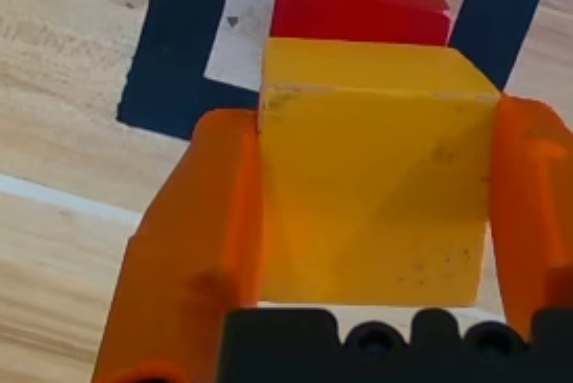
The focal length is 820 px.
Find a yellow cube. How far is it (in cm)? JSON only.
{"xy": [375, 130], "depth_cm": 13.8}
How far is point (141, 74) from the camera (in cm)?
23.1
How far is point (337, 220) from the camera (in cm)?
14.3
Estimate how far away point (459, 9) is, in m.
0.226
